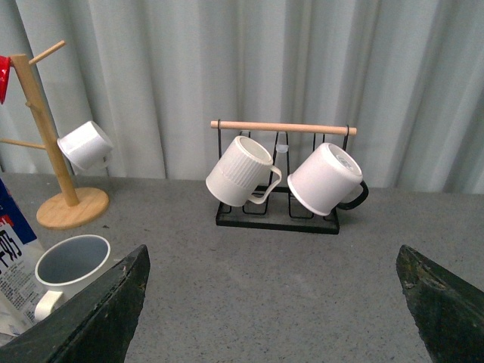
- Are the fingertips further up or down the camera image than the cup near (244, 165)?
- down
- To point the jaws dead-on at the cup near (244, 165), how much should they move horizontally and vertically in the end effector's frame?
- left 0.006 m, then down 0.142 m
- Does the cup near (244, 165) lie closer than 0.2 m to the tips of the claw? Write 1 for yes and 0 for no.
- 0
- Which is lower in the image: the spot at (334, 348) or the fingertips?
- the spot at (334, 348)
